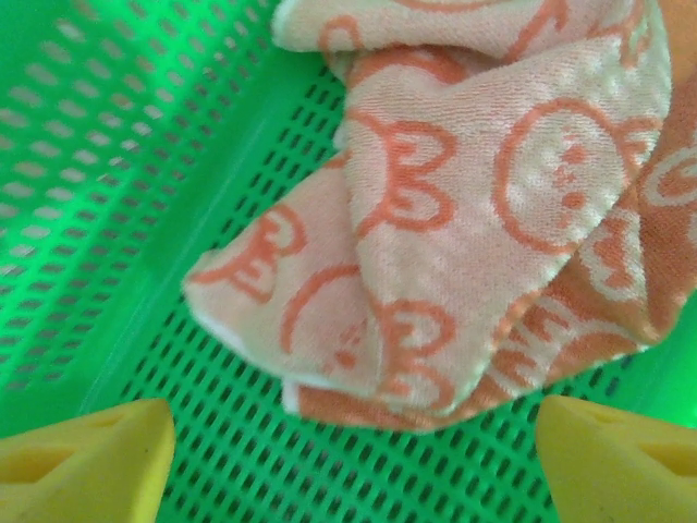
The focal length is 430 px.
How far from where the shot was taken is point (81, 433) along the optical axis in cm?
7.4

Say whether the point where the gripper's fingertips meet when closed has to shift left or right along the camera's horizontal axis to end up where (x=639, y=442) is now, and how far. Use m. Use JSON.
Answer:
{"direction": "right", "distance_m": 0.047}

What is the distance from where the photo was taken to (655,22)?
14.7 cm

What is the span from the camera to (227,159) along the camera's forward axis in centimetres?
18.1

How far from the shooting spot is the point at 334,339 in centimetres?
14.3

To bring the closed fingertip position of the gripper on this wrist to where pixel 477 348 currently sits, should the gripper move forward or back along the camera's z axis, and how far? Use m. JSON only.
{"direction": "forward", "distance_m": 0.042}

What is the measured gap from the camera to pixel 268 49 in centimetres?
17.6

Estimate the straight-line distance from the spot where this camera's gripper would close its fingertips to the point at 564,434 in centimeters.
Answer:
4.2

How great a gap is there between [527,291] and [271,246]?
0.089 meters

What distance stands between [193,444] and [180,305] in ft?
0.186

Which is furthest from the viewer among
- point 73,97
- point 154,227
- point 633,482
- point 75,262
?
point 154,227

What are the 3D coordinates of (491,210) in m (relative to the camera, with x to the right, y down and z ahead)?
(0.045, -0.015, 0.137)

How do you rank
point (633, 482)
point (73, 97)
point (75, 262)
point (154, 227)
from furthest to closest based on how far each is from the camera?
point (154, 227) → point (75, 262) → point (73, 97) → point (633, 482)

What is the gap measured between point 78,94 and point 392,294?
4.46 inches

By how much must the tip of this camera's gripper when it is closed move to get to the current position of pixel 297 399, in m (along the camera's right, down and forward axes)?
(-0.021, 0.017, 0.065)

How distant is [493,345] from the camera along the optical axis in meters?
0.137

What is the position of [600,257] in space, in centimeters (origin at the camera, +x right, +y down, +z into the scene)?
(8.3, 0.0, 14.2)

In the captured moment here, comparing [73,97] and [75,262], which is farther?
[75,262]

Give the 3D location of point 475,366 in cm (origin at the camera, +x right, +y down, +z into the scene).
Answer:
(3.9, 3.5, 13.5)

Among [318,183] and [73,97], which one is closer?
[73,97]

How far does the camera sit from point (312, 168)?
0.178 meters

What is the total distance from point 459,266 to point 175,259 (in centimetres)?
11.7

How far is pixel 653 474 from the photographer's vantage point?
0.061m

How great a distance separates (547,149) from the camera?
0.441 ft

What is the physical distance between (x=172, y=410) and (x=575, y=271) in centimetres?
16.4

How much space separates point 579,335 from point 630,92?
0.083 metres

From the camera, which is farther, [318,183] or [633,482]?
[318,183]
